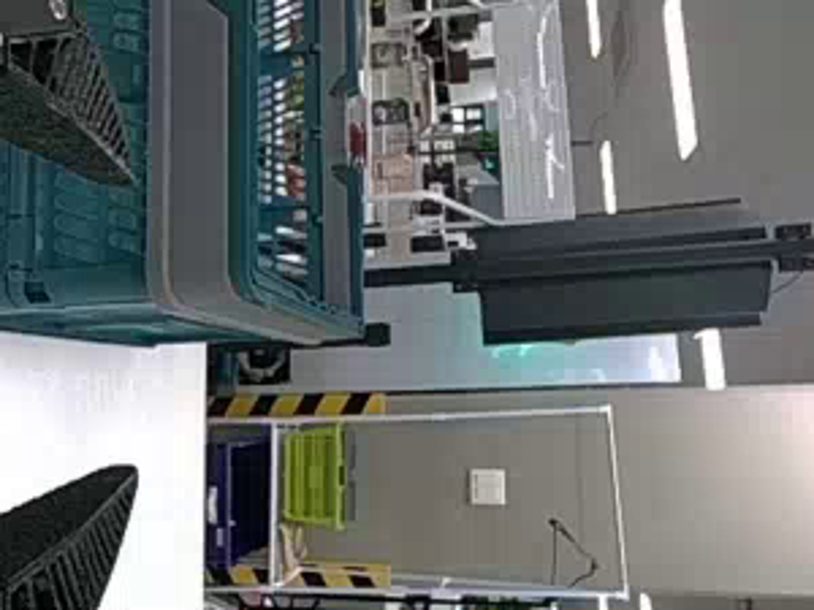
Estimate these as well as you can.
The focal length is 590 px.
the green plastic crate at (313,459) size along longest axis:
32 cm
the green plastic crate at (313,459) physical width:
21 cm
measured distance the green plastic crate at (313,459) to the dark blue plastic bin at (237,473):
26 cm
